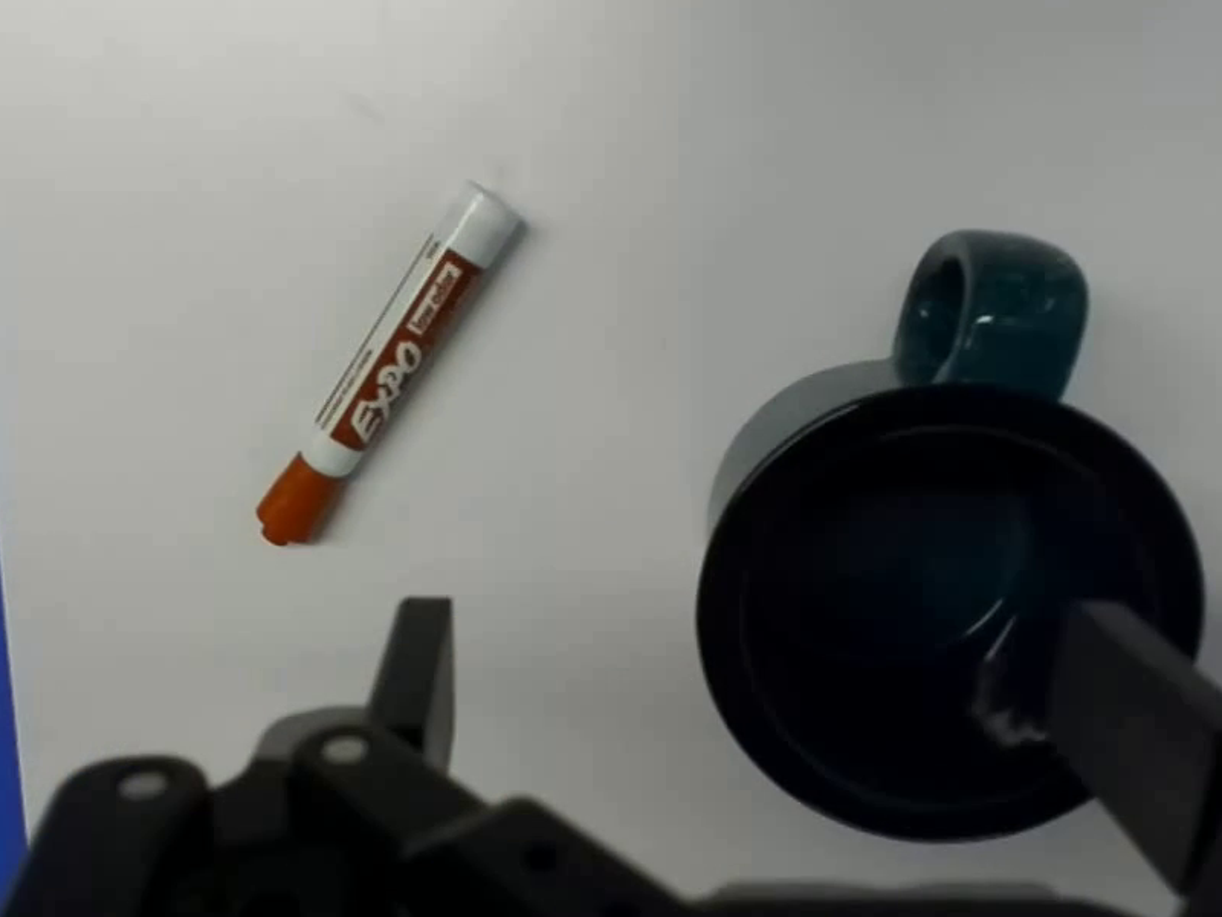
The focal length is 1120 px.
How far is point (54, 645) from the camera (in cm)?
36.4
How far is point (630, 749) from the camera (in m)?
0.35
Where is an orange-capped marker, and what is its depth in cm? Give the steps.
Position in the image: (393, 362)
Edge pixels: (267, 541), (500, 198)
Size in pixels = sqrt((500 - 267)^2 + (541 - 198)^2) = 415 px
Actual size: about 12.2 cm
Depth = focal length * actual size / size in pixels = 1120 * 12.2 / 415 = 32.9 cm
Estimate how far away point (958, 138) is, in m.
0.30
